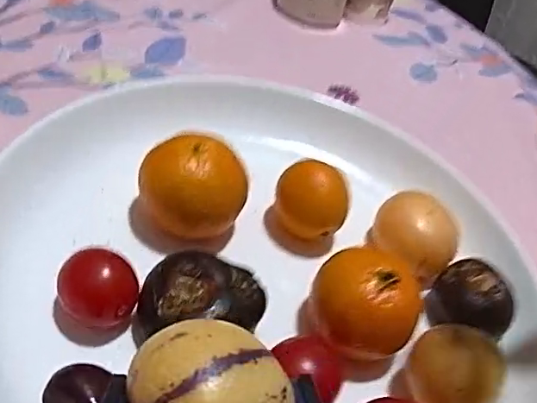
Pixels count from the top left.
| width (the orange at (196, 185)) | 4.3 cm |
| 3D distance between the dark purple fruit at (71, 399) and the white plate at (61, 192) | 11.0 cm |
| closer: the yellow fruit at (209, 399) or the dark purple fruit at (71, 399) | The yellow fruit |
